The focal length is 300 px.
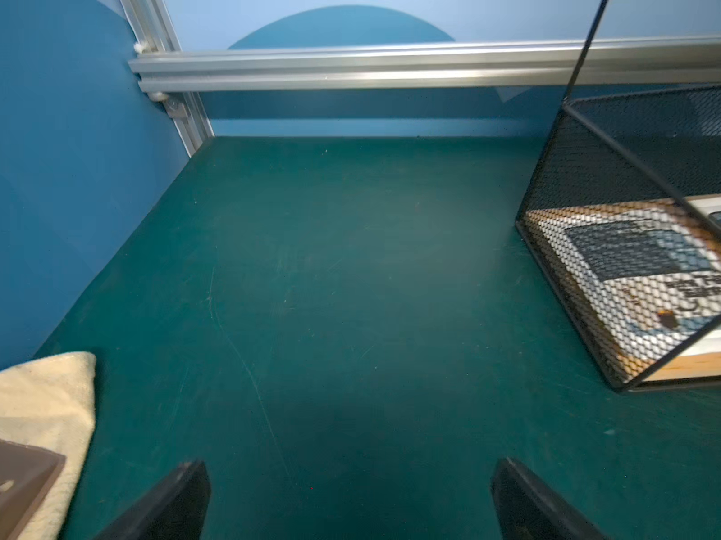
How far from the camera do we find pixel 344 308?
8.89 inches

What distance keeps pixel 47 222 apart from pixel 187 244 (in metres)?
0.119

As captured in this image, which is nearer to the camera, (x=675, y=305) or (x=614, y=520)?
(x=614, y=520)

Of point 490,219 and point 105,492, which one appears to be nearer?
point 105,492

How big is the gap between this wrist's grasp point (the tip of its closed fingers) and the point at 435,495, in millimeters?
90

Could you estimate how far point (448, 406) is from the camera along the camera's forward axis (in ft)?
0.585

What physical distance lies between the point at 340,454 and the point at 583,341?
0.167 meters

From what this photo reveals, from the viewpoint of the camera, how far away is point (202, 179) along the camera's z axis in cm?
35.1

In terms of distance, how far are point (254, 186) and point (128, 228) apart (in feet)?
0.496

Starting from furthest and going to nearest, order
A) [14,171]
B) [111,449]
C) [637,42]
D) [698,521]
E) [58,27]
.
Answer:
[637,42] → [58,27] → [14,171] → [111,449] → [698,521]

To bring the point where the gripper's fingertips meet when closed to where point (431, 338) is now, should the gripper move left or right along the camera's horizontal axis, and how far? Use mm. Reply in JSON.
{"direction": "right", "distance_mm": 51}

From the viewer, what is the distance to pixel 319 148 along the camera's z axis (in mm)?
375

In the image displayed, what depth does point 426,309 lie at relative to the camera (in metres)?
0.221

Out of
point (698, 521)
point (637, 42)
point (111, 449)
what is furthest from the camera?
point (637, 42)

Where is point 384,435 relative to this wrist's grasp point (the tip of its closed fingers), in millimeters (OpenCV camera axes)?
(16, 35, 78)

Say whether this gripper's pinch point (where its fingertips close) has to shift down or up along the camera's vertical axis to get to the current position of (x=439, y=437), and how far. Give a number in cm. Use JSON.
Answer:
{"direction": "down", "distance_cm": 3.4}

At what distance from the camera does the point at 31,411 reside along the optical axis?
7.22 inches

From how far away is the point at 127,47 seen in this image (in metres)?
0.344

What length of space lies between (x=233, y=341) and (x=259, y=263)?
2.74 inches

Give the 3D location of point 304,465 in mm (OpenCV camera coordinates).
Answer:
(-31, 102, 163)

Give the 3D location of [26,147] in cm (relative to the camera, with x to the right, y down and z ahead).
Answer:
(-28.3, -9.7, 25.2)

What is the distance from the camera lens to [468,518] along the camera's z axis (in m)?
0.145

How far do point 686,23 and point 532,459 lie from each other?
0.399 metres

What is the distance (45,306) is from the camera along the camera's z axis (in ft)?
0.837

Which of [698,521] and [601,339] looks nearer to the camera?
[698,521]

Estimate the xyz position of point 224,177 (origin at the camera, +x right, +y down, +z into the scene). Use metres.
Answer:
(-0.158, -0.098, 0.348)

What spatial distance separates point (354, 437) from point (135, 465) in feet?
0.423
